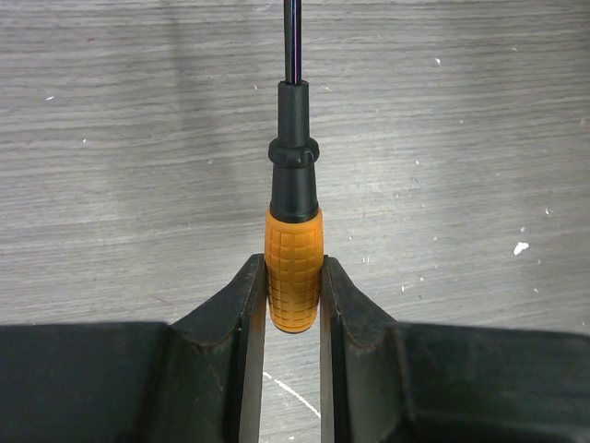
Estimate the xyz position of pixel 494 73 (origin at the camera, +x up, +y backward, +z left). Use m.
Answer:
(0.081, -0.193, -0.108)

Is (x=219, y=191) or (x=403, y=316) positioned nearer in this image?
(x=219, y=191)

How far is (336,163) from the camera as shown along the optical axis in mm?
192

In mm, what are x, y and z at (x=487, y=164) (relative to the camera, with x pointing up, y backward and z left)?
(34, -209, -112)

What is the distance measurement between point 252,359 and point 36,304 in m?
0.148

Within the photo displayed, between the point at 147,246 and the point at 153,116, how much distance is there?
6.6 centimetres

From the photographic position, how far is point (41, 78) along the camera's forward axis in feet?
0.514

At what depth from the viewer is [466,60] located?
18.8 cm

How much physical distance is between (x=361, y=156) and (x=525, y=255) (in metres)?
0.134

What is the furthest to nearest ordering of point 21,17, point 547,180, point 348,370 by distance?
point 547,180 > point 21,17 > point 348,370

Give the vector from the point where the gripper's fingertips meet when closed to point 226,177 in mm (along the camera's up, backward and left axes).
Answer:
(40, -34, 33)

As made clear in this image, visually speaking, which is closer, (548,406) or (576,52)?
(548,406)

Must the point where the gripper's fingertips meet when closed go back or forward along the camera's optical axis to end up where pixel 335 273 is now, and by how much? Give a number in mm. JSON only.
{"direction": "back", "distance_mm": 29}

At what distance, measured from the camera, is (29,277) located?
181 mm

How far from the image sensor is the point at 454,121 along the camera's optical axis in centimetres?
19.7

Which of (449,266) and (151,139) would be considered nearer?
(151,139)

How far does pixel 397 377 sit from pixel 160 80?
6.49 inches

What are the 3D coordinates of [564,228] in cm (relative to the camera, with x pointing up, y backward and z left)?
(-0.4, -23.2, -17.5)

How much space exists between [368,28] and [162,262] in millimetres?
158

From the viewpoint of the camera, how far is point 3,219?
171 millimetres

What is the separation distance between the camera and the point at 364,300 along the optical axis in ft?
0.319

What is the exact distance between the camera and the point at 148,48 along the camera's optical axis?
0.161m

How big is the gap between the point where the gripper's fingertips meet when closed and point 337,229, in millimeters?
62

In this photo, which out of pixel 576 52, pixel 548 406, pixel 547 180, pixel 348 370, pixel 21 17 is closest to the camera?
pixel 548 406

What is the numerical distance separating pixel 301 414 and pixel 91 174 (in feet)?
0.636

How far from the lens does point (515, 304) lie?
24.3 centimetres

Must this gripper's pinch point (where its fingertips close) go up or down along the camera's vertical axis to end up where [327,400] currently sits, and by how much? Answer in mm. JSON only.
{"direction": "down", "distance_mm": 32}
